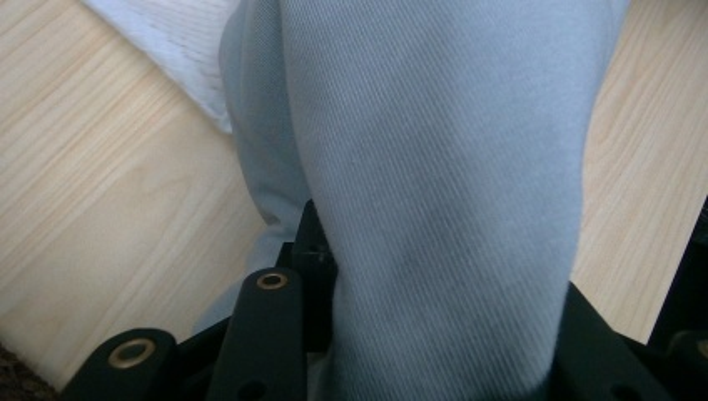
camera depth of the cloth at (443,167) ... 0.064 meters.
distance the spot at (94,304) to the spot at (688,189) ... 0.315 meters.
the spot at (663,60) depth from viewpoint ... 0.224 meters.
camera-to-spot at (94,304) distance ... 0.160 meters.
